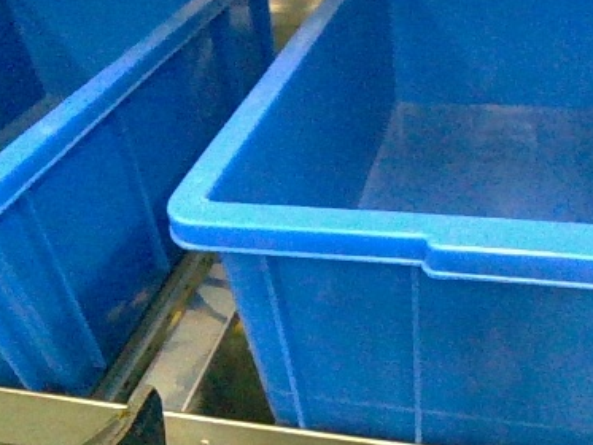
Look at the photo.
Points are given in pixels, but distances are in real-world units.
Question: Now find how far pixel (x=294, y=91) is from pixel (x=558, y=107).
Answer: The distance separating pixel (x=558, y=107) and pixel (x=294, y=91) is roughly 40 centimetres.

Question: Give me the range from the camera to pixel (x=113, y=158).
Answer: The distance from the camera to pixel (x=113, y=158) is 44 centimetres.

Question: hey which is further back, pixel (x=584, y=312) or pixel (x=558, y=107)
Answer: Between pixel (x=584, y=312) and pixel (x=558, y=107), the object deeper in the scene is pixel (x=558, y=107).

Question: Along the viewing direction, how far away is pixel (x=299, y=410)?
Answer: The distance from the camera to pixel (x=299, y=410) is 36 centimetres.

